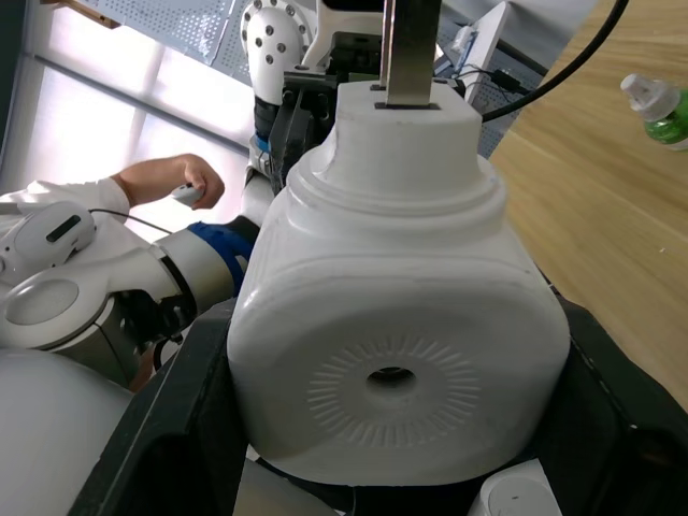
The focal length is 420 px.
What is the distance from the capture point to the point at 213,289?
0.289 m

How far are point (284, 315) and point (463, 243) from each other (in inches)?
1.12

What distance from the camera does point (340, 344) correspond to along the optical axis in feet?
0.209

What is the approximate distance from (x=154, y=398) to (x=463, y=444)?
0.055 m

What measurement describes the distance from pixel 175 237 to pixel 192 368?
252mm

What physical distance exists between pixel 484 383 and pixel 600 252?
1.294 ft

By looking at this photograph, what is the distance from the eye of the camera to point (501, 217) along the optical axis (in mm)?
67

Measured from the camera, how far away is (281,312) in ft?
0.198

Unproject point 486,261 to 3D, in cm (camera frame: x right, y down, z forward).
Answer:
(2.0, 0.0, 6.0)

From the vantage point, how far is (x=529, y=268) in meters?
0.062

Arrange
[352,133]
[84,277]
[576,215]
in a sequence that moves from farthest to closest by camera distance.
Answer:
[576,215] → [84,277] → [352,133]

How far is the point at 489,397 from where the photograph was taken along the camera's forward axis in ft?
0.234

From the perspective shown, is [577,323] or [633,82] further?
[633,82]

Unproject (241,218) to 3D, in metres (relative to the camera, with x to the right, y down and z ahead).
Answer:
(-0.083, -0.032, 0.341)

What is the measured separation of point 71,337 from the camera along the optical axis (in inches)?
9.22

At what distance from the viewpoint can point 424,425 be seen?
77mm

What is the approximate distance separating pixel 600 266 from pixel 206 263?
34.9 cm

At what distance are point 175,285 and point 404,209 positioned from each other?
0.807 ft

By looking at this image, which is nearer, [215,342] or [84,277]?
[215,342]

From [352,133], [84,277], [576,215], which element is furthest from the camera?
[576,215]

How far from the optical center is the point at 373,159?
0.202 ft

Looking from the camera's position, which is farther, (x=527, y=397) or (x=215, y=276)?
(x=215, y=276)

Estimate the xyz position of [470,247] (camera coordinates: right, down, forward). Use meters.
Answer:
(0.019, -0.002, 0.062)
